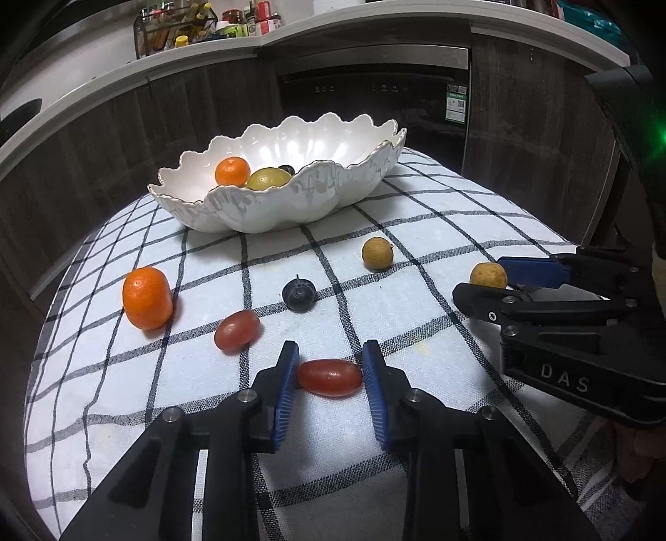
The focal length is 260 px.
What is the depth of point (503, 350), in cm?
7.4
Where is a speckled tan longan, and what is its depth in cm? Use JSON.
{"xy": [488, 275], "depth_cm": 13.6}
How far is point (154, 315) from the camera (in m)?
0.140
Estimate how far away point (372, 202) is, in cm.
24.9
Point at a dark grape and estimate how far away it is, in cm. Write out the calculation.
Pixel: (299, 294)
Edges: (289, 282), (310, 309)
Span in the image = √((310 − 289)² + (309 − 282)²) = 34 px
Actual span ≈ 2.1 cm
Distance from the camera = focal length × actual span ÷ span in the image = 260 × 2.1 ÷ 34 = 16.1 cm
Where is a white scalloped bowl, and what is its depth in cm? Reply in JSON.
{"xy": [266, 212], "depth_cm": 17.3}
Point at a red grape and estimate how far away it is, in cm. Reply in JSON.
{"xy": [329, 378], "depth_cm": 10.8}
